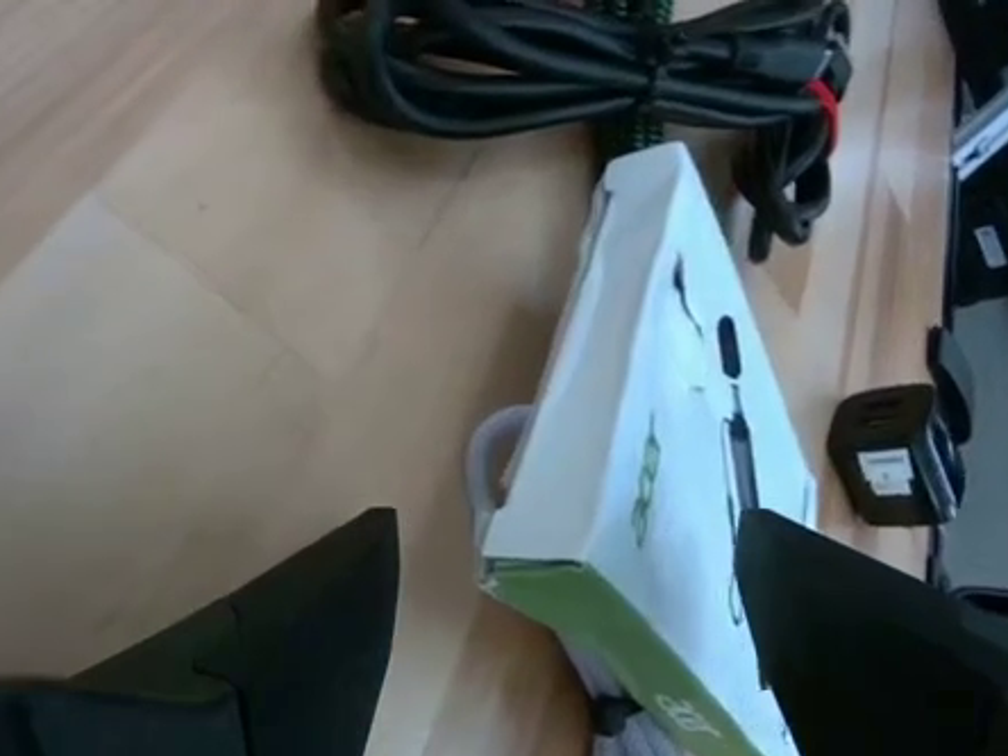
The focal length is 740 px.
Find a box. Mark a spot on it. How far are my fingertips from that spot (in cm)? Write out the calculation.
Where the fingertips would meet: at (574, 544), depth ~ 11.0 cm
Box: at (609, 532), depth ~ 9.2 cm
Ahead = object depth - fingertip depth = 9.2 - 11.0 = -1.8 cm
Right of the fingertips ~ 0.3 cm
Down from the fingertips ~ -0.5 cm
Total distance = sqrt(ahead**2 + right**2 + down**2) = sqrt((-1.8)**2 + 0.3**2 + (-0.5)**2) = 1.9 cm
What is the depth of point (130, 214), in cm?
9.6
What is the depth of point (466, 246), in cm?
14.0
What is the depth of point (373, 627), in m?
0.091
